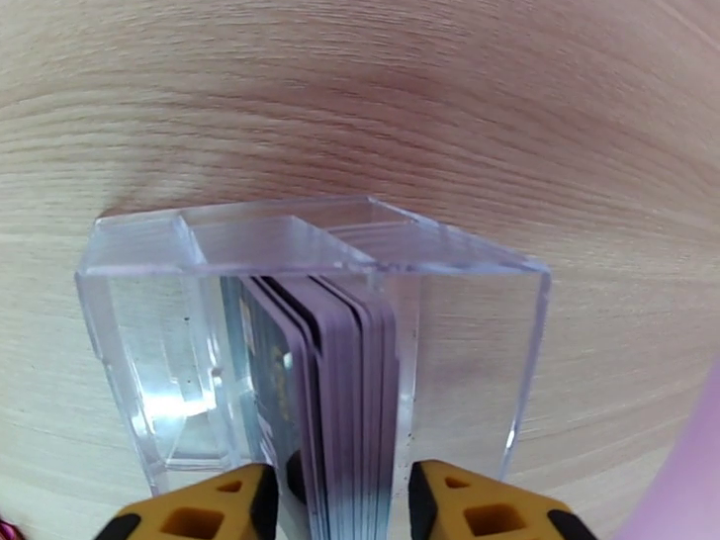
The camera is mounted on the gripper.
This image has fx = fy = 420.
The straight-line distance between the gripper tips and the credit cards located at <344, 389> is 36 millimeters.
